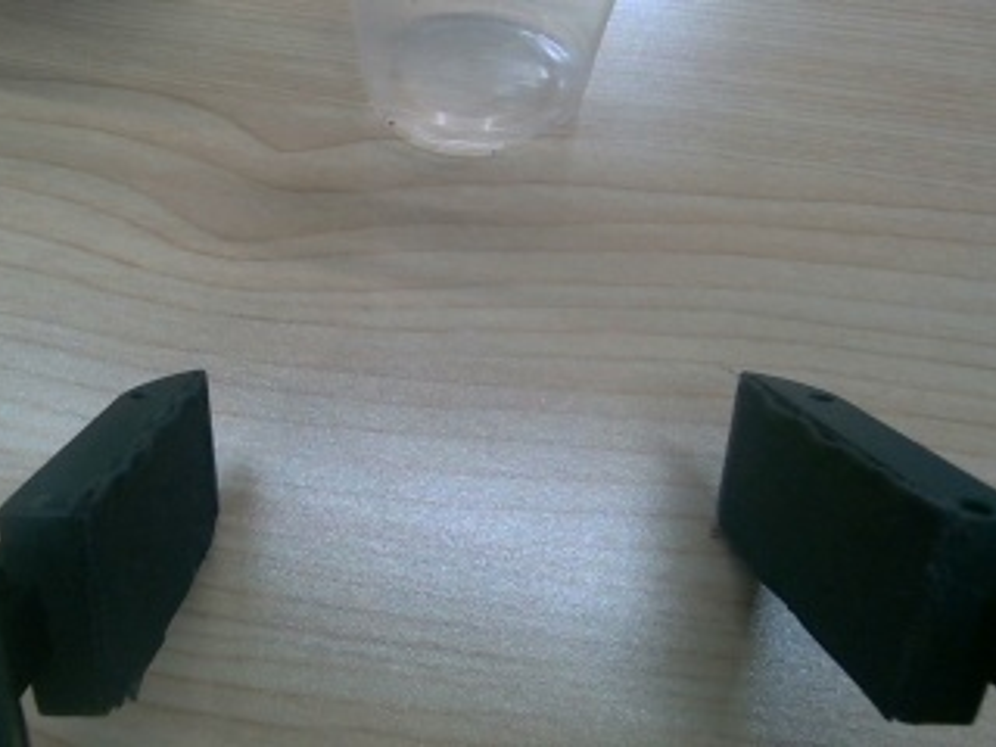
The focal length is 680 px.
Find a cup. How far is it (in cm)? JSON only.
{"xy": [477, 66], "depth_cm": 15.2}
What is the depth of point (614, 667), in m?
0.10
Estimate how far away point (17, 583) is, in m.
0.06
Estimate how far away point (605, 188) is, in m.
0.14
